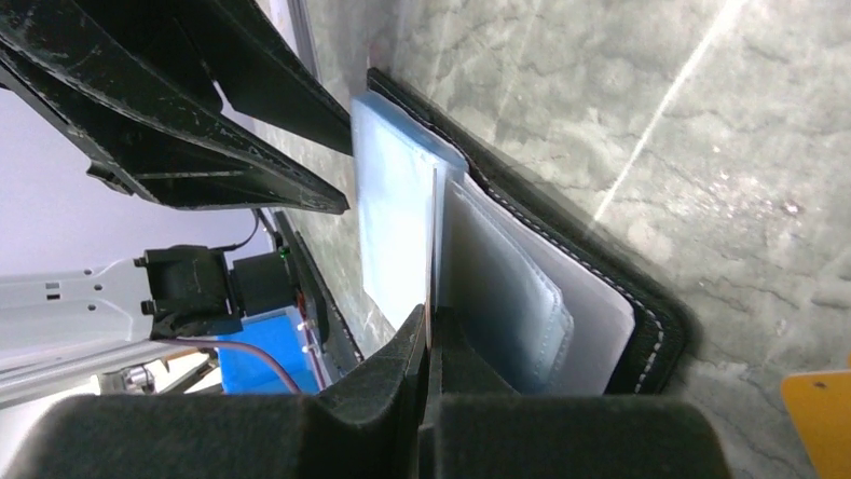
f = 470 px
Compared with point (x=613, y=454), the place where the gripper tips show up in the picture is higher.
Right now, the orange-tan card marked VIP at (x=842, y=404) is 10.5 cm from the gripper tips.
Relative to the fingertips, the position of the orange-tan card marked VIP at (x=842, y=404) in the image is lower.
